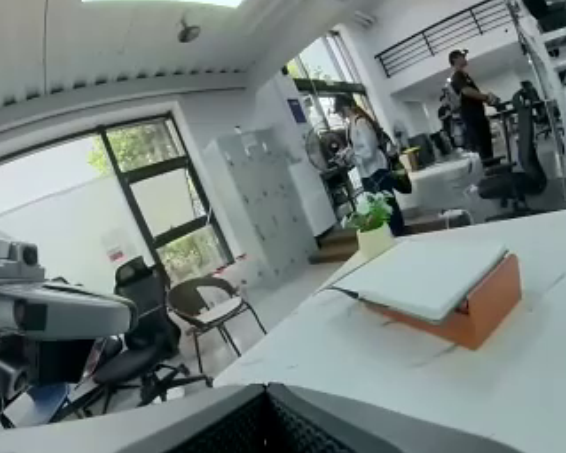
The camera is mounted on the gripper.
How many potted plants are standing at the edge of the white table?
One potted plant

How far is the point near (439, 281) from me, looking through this camera? Use meters.
0.34

Depth to the spot at pixel (105, 183), please. Use meters.
2.70

What's the distance to the spot at pixel (263, 297) from the camera position? Use meters.
2.92

What is the distance between the camera and the spot at pixel (240, 23)? Use meters.
2.63

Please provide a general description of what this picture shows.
The picture shows a tilted view of a bright indoor workspace with a white table in the foreground, chairs and large windows to the left, and people standing in the background.

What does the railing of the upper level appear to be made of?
The railing appears to be made of dark metal.

